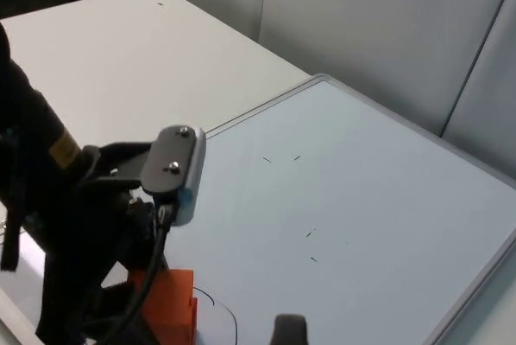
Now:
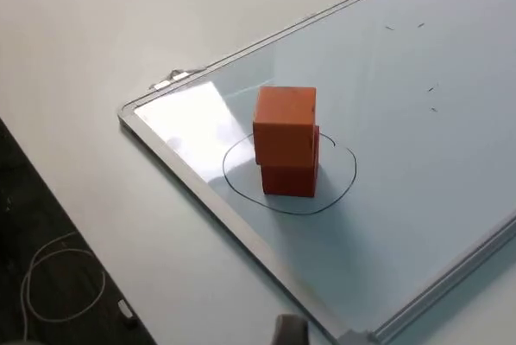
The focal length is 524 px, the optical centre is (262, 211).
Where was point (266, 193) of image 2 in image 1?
out of view
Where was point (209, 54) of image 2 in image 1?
hidden
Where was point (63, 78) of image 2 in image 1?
out of view
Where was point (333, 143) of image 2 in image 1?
[212, 302]
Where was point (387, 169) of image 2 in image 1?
[269, 333]
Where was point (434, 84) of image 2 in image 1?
[311, 227]
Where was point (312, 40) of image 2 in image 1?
hidden
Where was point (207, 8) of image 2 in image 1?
[72, 124]
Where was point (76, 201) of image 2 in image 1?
out of view
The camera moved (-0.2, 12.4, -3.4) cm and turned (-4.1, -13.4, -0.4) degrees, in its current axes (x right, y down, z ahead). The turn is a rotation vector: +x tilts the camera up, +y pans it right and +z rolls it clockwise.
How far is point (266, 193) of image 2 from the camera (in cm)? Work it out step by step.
Same point in image 1: out of view, so can't triangulate
Estimated depth ≈ 51.0 cm
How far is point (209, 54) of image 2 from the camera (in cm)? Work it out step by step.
Same point in image 1: hidden, so can't triangulate
Estimated depth ≈ 68.0 cm
